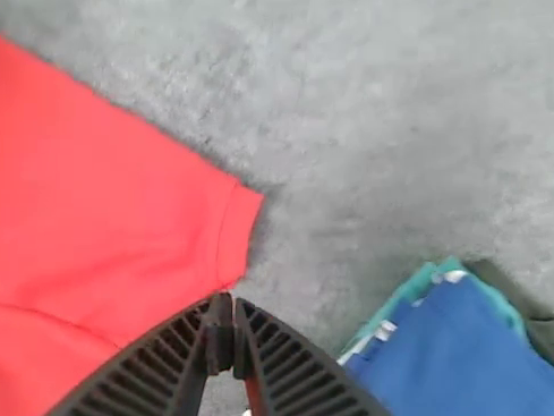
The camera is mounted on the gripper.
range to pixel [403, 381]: 269mm
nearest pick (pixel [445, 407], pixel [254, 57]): Pixel [445, 407]
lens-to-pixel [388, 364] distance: 266mm
